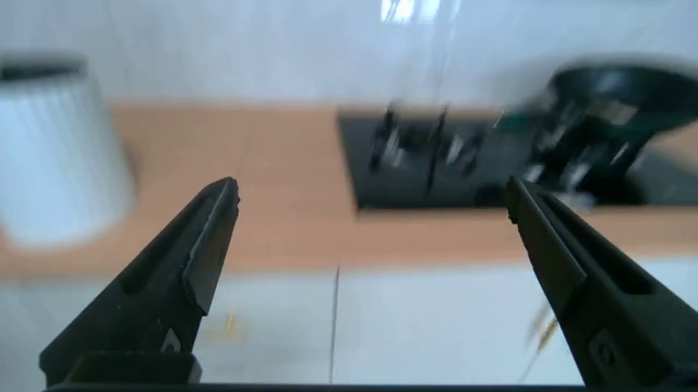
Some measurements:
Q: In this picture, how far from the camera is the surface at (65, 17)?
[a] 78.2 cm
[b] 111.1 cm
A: [a] 78.2 cm
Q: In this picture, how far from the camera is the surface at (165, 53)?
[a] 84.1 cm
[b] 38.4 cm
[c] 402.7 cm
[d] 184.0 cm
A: [a] 84.1 cm
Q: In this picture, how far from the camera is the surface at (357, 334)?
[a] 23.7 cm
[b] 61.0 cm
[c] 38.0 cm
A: [b] 61.0 cm
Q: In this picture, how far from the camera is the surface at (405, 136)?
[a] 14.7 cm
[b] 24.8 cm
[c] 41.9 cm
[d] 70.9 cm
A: [d] 70.9 cm
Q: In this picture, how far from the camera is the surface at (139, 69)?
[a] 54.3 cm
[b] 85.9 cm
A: [b] 85.9 cm
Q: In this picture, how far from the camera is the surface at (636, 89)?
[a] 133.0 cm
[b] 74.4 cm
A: [b] 74.4 cm
